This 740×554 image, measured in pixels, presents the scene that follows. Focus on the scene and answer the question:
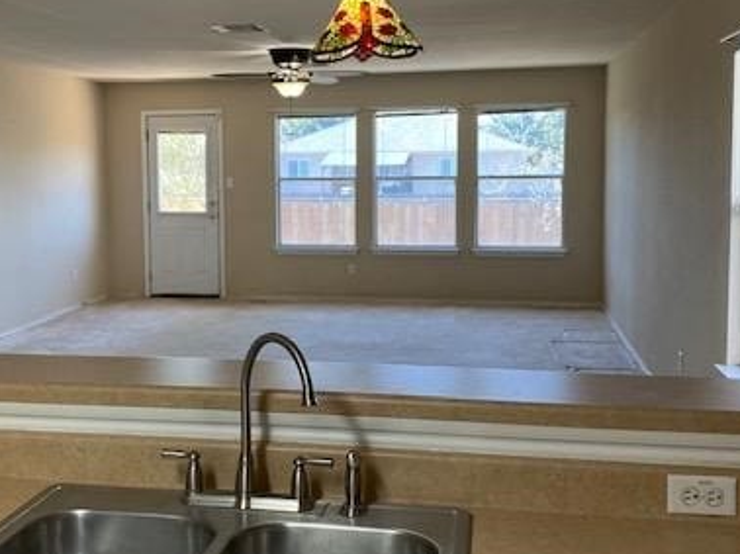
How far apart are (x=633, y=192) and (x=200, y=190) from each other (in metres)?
4.94

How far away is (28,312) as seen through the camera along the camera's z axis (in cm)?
819

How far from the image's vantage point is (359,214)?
9.63 metres

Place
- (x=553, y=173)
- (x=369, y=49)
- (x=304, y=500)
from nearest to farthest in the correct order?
(x=304, y=500), (x=369, y=49), (x=553, y=173)

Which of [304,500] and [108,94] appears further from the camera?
[108,94]

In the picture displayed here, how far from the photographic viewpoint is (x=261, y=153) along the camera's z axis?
9718mm

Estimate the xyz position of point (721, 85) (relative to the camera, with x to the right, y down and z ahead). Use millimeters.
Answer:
(1654, -911, 4280)

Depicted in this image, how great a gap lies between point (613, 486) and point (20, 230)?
24.2 feet

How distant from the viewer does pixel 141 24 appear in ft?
18.9

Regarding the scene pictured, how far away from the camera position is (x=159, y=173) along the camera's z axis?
393 inches

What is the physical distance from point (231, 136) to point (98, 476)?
8.30m

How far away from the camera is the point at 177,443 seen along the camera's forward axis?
1715 millimetres

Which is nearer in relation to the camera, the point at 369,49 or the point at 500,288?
the point at 369,49

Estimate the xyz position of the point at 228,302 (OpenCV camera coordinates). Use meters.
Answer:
(-1.59, 0.28, 9.75)

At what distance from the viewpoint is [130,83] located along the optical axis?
974 cm

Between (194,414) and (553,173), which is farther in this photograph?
(553,173)

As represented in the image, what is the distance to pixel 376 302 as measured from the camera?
961 centimetres

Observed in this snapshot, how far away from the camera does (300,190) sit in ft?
32.0

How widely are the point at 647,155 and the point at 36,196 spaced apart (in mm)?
5480

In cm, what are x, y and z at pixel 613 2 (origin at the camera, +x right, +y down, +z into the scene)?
(146, -165, 536)

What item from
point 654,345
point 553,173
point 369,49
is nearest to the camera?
point 369,49

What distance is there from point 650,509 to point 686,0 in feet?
13.9

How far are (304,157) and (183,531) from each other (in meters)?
8.31
